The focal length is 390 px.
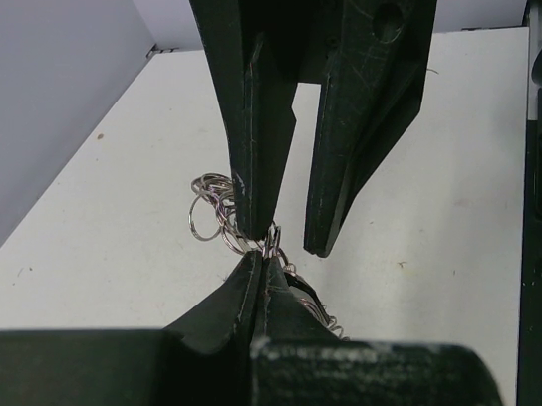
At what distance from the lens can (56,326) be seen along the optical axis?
0.480 m

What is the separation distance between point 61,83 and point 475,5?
28.31 inches

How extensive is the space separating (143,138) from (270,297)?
63.0 centimetres

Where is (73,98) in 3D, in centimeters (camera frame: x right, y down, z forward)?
(-37.2, -19.8, 74.4)

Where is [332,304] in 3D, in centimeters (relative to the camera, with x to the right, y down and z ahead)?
(6.2, 10.4, 39.5)

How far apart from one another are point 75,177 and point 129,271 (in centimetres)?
25.6

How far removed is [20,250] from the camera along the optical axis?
590mm

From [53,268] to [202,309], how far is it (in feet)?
1.782

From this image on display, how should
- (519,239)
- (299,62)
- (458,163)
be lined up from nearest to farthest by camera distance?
(299,62) < (519,239) < (458,163)

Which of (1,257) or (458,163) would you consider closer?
(458,163)

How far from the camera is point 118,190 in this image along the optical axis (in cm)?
61.0

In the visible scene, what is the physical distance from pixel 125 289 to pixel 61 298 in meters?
0.096

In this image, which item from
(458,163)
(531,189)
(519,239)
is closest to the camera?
(519,239)

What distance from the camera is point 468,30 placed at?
0.641 meters

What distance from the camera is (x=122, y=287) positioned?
0.489 meters

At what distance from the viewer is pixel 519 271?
36.3 cm

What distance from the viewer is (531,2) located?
596mm

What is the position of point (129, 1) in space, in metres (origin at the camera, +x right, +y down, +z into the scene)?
(-0.299, -0.424, 0.837)

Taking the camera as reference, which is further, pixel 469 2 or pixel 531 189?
pixel 469 2

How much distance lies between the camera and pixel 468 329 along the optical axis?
1.125ft

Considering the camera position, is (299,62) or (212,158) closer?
(299,62)

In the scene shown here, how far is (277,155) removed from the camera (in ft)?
0.503

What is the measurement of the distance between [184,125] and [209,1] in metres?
0.562
